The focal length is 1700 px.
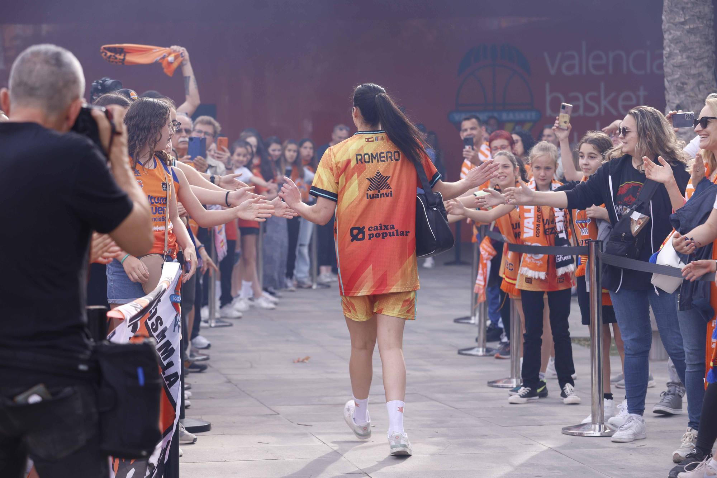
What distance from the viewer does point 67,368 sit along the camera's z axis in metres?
4.67

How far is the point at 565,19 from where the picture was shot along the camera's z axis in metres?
32.2

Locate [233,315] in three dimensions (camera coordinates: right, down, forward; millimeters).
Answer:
(-1470, 900, 19920)

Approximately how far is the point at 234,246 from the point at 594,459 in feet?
34.5

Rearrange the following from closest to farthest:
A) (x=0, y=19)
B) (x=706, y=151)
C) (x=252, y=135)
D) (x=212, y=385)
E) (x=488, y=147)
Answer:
(x=706, y=151) < (x=212, y=385) < (x=488, y=147) < (x=252, y=135) < (x=0, y=19)

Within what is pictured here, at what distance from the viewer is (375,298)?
32.3 ft

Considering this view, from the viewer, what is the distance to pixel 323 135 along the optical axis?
3271 cm

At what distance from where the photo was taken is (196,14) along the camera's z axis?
3091cm

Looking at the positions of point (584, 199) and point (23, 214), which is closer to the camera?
point (23, 214)

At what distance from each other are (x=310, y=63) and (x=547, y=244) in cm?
2016

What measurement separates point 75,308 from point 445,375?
9299 mm

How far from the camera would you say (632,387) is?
10069 millimetres

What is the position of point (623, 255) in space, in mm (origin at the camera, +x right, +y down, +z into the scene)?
(1549, 98, 9917)

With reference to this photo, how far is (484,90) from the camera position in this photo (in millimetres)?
32678

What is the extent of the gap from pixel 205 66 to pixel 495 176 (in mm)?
19822

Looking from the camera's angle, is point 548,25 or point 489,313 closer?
point 489,313

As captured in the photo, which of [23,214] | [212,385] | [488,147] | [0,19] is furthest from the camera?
[0,19]

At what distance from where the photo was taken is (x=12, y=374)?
14.9 feet

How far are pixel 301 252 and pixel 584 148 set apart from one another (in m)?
14.0

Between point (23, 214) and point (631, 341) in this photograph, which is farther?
point (631, 341)

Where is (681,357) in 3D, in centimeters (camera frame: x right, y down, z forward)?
(189, 69, 994)

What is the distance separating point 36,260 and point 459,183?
19.2 feet

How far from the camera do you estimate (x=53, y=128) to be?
188 inches
